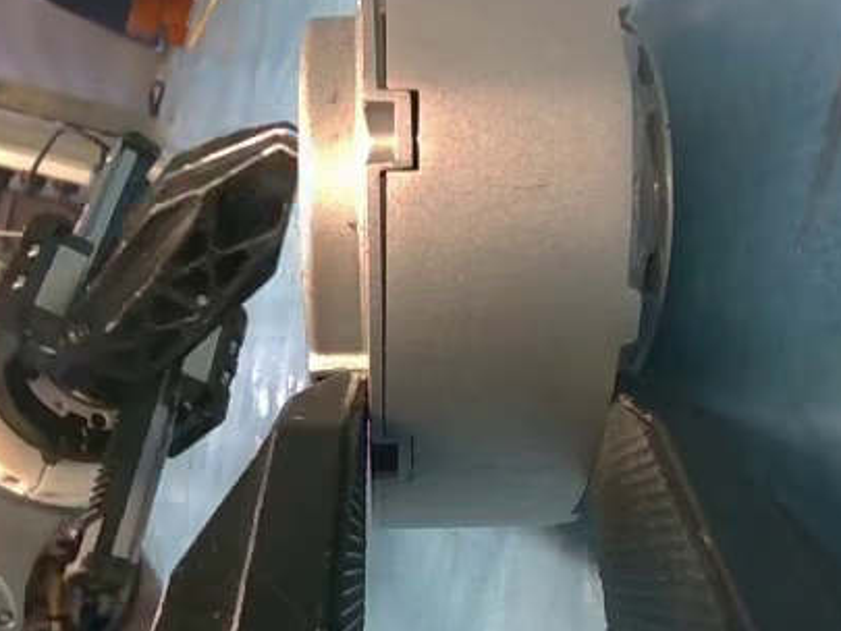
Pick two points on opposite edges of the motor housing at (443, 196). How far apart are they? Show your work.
Real span ≈ 4.3 cm
Endpoints: (297, 196), (671, 196)
Apparent span = 671 - 297 = 374 px
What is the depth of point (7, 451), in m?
0.209
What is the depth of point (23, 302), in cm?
18.6
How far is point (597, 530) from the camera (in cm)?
9.1
